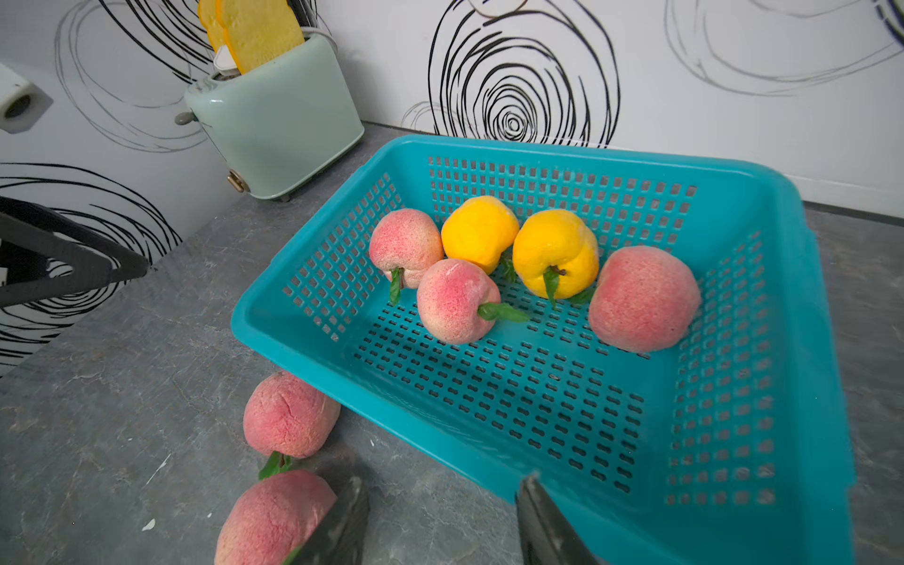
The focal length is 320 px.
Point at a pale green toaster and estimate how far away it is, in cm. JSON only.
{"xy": [278, 116], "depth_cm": 47.2}
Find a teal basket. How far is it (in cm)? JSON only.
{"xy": [685, 448], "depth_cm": 19.9}
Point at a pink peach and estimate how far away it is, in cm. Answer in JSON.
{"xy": [645, 302], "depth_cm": 22.4}
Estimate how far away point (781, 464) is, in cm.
13.6
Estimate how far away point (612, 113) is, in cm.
42.9
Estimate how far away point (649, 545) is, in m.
0.12
